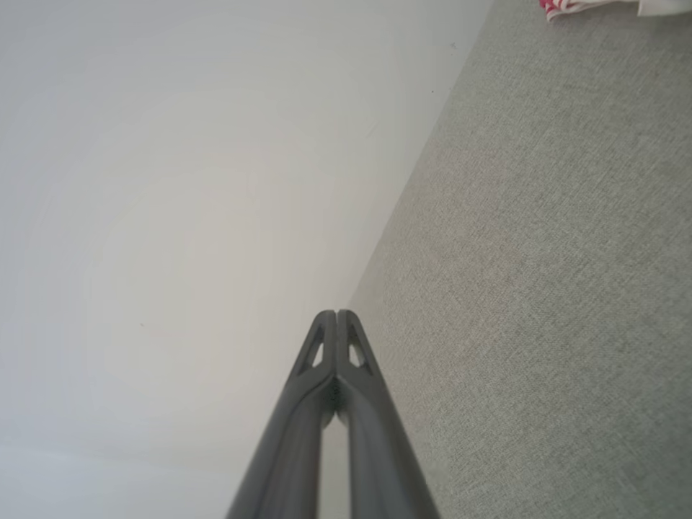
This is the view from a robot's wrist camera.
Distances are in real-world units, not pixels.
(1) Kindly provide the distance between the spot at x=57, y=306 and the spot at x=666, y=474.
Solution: 76.3 cm
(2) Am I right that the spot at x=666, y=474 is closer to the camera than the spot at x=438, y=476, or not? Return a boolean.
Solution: true
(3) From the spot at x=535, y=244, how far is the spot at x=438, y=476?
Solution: 14.7 cm
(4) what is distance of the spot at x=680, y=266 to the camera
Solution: 12.8 cm
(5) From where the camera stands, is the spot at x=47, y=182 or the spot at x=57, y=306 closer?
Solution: the spot at x=47, y=182
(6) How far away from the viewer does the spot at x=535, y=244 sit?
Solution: 19.1 cm
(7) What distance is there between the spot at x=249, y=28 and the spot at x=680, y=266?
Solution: 51.3 cm
